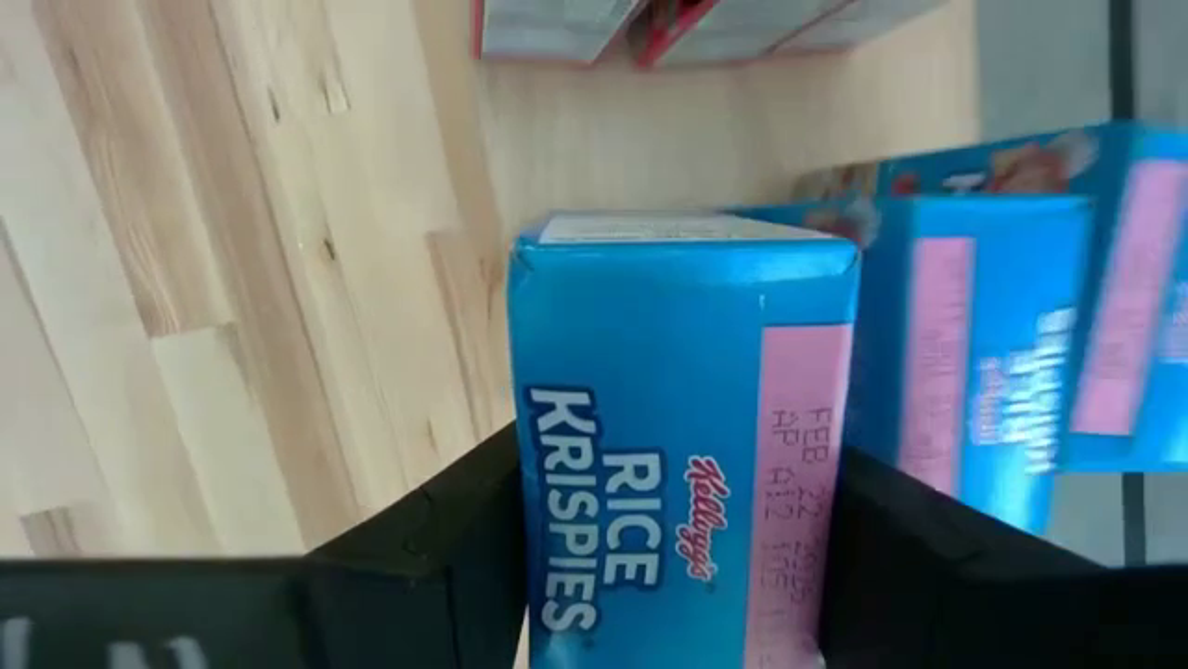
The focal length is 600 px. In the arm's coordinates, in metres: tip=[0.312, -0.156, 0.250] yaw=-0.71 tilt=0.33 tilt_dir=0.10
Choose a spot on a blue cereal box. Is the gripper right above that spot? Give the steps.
Blue cereal box: pixel (682, 313)
Spot straight below the gripper: (657, 440)
Error right in the image ≈ -0.009 m (as if seen from straight overhead; perspective puts the point's pixel right of the landing spot)
Error up in the image ≈ 0.026 m
Image right, in the arm's axes = (cos(yaw), sin(yaw)) = (cos(-0.71), sin(-0.71)) = (0.758, -0.652)
Image up, in the arm's axes = (-sin(yaw), cos(yaw)) = (0.652, 0.758)
Move = error right × image right + error up × image up = -0.009 × (0.758, -0.652) + 0.026 × (0.652, 0.758) = (0.010, 0.026) m
New position = tip + move = (0.312, -0.156) + (0.010, 0.026) = (0.322, -0.130) m
Length of the move = √(0.010² + 0.026²) = 0.028 m
Lined up (within 0.02 m)? 0.028 ≥ 0.02, so no
